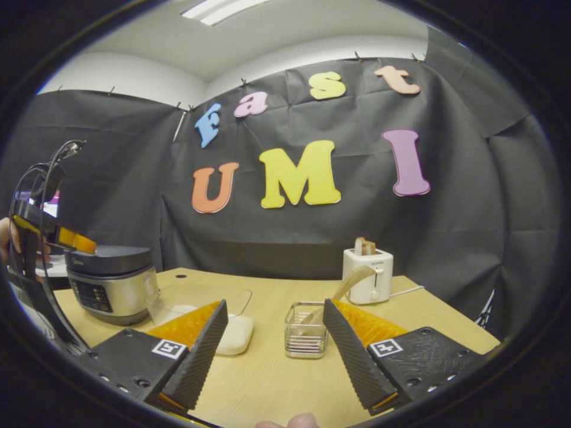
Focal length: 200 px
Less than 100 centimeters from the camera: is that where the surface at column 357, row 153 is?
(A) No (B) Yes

B

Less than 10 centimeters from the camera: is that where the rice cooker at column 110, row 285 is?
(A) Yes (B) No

B

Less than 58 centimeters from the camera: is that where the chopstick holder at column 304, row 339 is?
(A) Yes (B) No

A

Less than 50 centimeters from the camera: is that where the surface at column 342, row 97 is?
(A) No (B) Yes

A

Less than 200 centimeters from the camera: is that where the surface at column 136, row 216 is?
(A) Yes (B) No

A

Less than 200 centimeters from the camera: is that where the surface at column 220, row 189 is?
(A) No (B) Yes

B

